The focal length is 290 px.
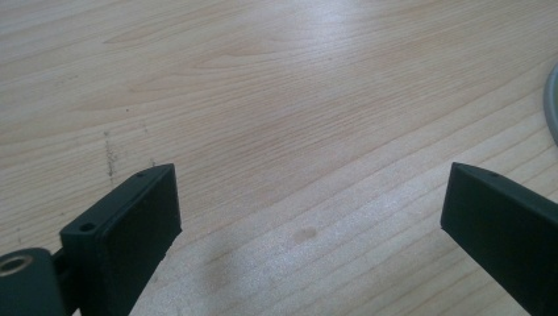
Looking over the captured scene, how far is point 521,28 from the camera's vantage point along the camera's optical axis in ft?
0.604

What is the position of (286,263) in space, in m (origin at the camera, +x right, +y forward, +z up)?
(0.003, 0.119, -0.044)

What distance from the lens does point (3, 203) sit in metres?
0.138

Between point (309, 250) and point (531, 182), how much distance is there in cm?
10.8

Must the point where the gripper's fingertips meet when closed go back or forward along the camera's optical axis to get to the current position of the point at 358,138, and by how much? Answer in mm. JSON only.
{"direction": "forward", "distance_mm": 34}

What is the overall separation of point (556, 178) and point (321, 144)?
0.109m

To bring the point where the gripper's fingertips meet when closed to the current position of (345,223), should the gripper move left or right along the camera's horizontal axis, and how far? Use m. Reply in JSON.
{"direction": "right", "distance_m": 0.020}

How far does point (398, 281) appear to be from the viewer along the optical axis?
0.114 meters

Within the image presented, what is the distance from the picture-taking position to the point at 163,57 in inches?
7.30

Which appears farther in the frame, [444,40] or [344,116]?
[444,40]

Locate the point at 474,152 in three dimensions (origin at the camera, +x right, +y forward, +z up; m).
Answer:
(0.097, 0.141, 0.003)

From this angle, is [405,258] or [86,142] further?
[86,142]

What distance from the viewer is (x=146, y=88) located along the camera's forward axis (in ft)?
0.564

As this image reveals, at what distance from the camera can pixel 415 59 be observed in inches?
6.85

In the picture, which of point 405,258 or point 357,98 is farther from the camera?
point 357,98

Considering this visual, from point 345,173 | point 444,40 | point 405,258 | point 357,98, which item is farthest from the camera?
point 444,40

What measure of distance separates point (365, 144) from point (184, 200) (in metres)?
0.093

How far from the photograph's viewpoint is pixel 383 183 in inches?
5.30

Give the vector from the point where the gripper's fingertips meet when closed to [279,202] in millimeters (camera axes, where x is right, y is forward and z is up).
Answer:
(-9, 19, -13)

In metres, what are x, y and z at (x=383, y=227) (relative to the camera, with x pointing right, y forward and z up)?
(0.046, 0.125, -0.030)

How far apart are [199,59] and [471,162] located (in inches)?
6.49

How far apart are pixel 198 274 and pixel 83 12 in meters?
0.218

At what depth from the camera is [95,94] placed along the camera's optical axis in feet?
0.563

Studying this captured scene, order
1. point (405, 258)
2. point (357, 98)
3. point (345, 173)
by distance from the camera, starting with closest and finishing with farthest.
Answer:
point (405, 258)
point (345, 173)
point (357, 98)

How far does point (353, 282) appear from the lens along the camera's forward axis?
0.114 metres

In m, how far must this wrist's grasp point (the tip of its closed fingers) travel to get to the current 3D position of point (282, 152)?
0.035

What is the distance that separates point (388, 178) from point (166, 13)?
0.633 feet
